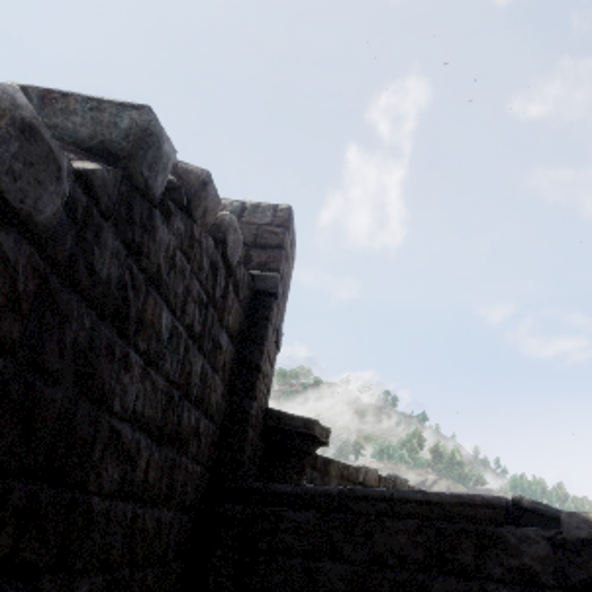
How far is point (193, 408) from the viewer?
6049 mm

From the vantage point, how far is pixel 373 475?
13.5m

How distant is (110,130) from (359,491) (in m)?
4.29

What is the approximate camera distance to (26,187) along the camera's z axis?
2804mm

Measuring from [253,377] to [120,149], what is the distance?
4.30 metres

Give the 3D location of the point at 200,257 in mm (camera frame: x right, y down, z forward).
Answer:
(-807, -319, 5671)

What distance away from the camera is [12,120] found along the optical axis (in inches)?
104

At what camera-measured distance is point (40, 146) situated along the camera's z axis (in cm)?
285

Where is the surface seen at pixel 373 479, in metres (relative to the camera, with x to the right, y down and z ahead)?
(1.72, 4.03, 13.43)

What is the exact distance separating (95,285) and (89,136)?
3.00 ft

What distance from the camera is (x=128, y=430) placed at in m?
4.47

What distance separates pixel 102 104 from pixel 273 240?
4565mm

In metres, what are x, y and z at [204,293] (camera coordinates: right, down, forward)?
(-0.81, -0.01, 5.94)

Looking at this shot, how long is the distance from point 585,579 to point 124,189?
4746mm

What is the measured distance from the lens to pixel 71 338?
3.48m

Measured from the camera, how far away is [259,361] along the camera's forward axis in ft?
25.6

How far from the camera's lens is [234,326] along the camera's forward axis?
7335mm

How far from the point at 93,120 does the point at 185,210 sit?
136 cm
